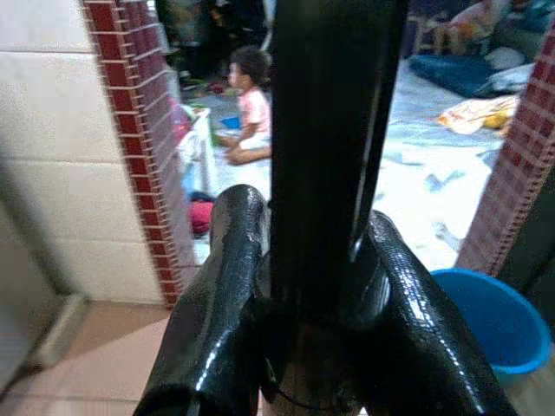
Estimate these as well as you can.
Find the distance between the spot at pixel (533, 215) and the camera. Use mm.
I'd say 848 millimetres.
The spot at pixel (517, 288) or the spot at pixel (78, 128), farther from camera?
The spot at pixel (517, 288) is the more distant one.
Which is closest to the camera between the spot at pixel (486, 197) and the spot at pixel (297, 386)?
The spot at pixel (297, 386) is closer to the camera.
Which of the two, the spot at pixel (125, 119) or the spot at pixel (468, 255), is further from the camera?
The spot at pixel (468, 255) is more distant.
